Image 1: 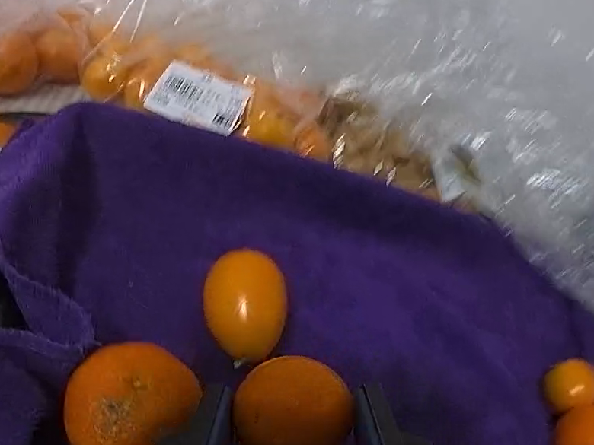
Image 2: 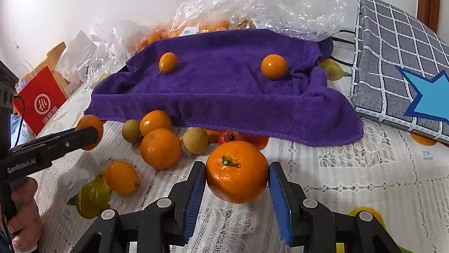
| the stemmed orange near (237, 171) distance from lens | 102 mm. |
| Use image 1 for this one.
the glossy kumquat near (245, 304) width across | 31 mm. |
